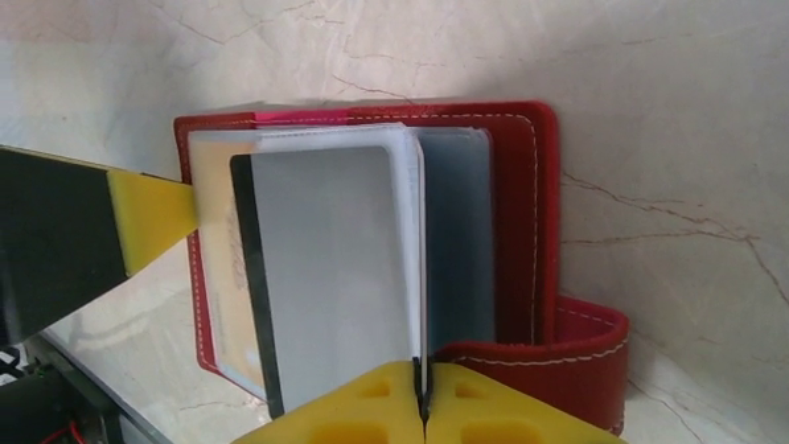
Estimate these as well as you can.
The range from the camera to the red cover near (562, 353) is 9.0 centimetres.
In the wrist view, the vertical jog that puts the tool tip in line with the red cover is 0.9 centimetres up.
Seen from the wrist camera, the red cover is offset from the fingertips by 2.4 centimetres right.
